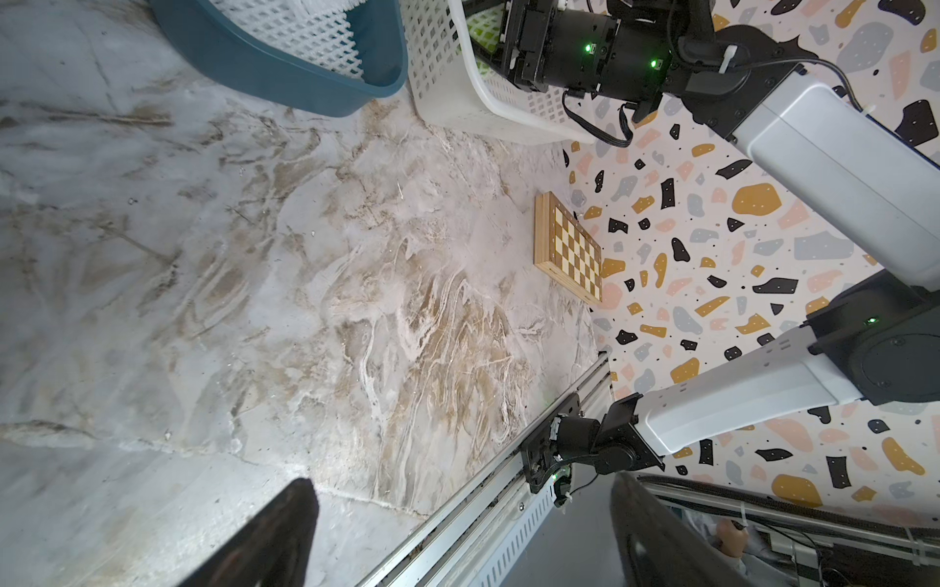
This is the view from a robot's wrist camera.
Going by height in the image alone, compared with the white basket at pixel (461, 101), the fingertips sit lower.
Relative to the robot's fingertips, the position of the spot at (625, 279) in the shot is higher.
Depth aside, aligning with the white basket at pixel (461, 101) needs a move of 0 cm left and 11 cm up.
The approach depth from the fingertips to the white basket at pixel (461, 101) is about 30 cm.
